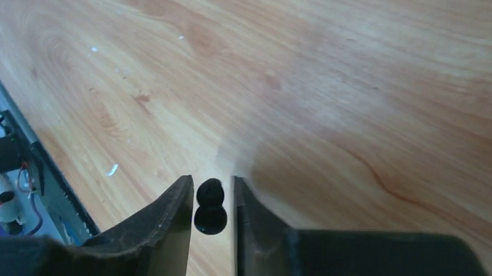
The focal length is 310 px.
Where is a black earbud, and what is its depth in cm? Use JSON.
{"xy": [210, 218], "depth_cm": 13.5}
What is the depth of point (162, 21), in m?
0.171
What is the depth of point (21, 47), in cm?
40.6
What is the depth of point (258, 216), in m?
0.092
